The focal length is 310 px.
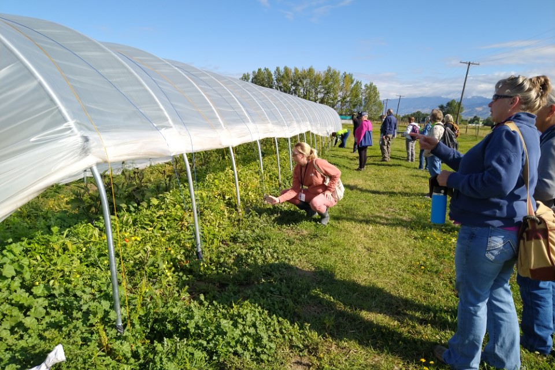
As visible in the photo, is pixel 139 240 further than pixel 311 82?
No

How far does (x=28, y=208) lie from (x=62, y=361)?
127 inches

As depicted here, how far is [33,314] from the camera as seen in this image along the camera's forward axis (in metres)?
2.43

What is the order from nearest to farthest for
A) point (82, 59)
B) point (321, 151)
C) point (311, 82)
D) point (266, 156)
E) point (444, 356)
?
point (444, 356) → point (82, 59) → point (266, 156) → point (321, 151) → point (311, 82)

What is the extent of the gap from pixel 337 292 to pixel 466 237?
159cm

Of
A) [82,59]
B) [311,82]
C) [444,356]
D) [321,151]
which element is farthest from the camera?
[311,82]

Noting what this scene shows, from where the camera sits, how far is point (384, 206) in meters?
6.39

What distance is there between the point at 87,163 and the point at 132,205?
2414mm

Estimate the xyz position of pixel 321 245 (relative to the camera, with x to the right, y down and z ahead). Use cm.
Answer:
(60, 84, 429)

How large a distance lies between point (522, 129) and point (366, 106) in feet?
240

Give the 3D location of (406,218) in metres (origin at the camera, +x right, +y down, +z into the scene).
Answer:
(2.35, 0.62, 5.68)

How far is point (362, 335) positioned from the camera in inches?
105

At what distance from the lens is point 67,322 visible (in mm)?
2338

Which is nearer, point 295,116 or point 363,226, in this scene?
point 363,226

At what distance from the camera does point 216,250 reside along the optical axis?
12.9ft

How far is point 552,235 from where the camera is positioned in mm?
1787

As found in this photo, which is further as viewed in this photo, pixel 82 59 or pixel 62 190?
pixel 62 190

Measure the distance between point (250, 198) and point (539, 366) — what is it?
13.8ft

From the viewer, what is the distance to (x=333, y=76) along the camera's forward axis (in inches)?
2410

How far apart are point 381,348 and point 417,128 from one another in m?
7.97

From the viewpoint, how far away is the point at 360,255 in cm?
412

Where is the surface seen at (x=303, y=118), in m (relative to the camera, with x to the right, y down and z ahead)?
(1.02, -2.58, 12.15)

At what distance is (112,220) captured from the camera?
12.6ft
